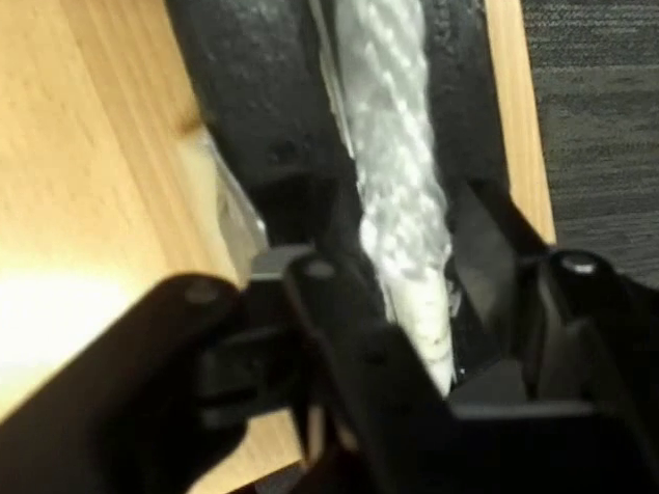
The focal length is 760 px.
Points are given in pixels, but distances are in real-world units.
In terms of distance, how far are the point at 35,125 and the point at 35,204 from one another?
2.2 centimetres

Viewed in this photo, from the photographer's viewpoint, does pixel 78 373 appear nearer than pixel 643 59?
Yes

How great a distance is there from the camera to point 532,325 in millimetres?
132

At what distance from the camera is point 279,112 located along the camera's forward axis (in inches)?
6.53

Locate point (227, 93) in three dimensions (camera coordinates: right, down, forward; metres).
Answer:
(-0.022, -0.033, 0.159)

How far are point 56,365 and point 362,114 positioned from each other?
0.392 feet

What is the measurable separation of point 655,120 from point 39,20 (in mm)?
1242

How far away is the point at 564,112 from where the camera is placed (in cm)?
118.4

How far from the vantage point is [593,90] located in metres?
1.19

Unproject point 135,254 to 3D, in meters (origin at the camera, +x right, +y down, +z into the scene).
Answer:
(-0.055, 0.002, 0.213)

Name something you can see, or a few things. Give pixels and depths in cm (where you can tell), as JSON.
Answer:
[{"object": "bar", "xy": [259, 43], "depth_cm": 15.6}, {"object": "straight rope", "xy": [379, 22]}]

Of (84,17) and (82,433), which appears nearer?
(82,433)

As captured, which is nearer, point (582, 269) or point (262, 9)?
point (582, 269)

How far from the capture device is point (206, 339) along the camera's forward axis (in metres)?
0.11

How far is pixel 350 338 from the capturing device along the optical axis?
105 millimetres

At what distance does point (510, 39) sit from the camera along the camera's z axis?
0.22 m

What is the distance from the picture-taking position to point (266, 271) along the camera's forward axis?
13.4 cm
